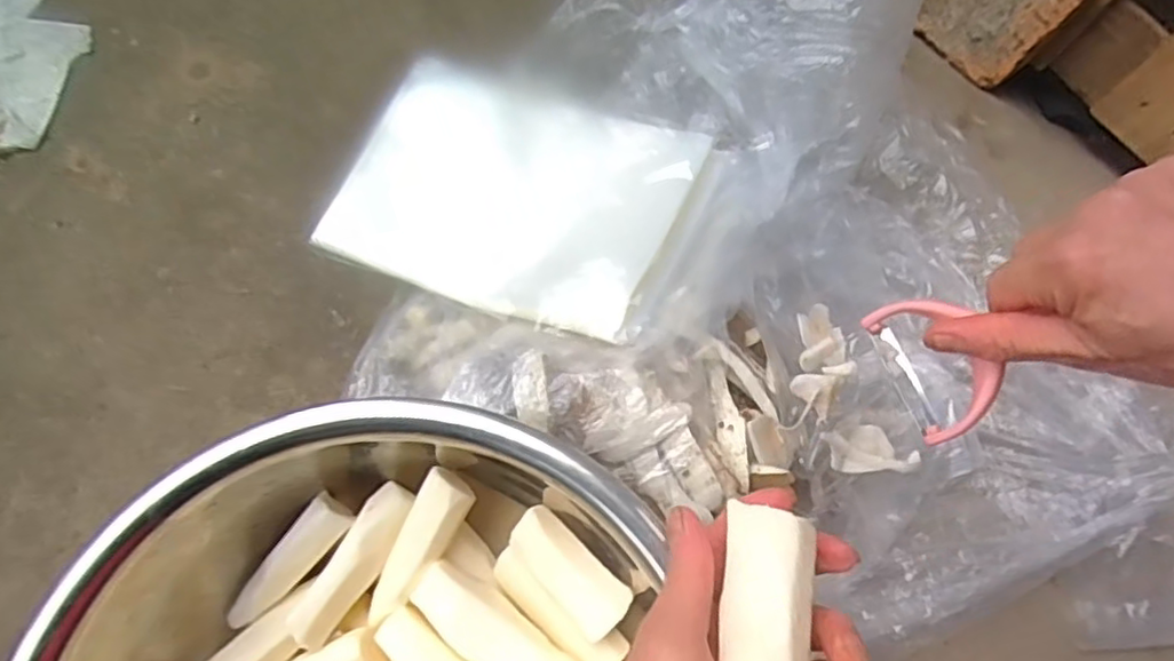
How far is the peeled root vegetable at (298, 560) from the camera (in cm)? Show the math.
Edge pixels: (338, 501), (233, 628)
Actual size ≈ 9.5 cm
Apparent size = sqrt((338 - 233)^2 + (628 - 501)^2) = 165 px
Focal length ≈ 720 px
Distance = focal length * actual size / apparent size = 720 * 9.5 / 165 = 41.5 cm
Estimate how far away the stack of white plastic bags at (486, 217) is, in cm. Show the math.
Edge pixels: (358, 154), (680, 245)
Actual size ≈ 24.6 cm
Apparent size = sqrt((680 - 358)^2 + (245 - 154)^2) = 335 px
Distance = focal length * actual size / apparent size = 720 * 24.6 / 335 = 52.9 cm
